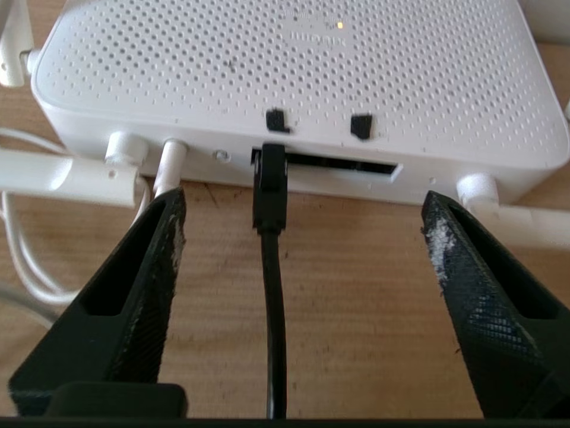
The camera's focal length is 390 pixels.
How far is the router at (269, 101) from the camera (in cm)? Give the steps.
Actual size ≈ 19.8 cm
Endpoints: (38, 101), (557, 101)
Apparent size = 557 - 38 = 519 px
Distance from the camera = focal length × actual size / apparent size = 390 × 19.8 / 519 = 14.9 cm
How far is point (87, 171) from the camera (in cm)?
12.8
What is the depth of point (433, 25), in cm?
16.8
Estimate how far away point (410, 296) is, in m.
0.15
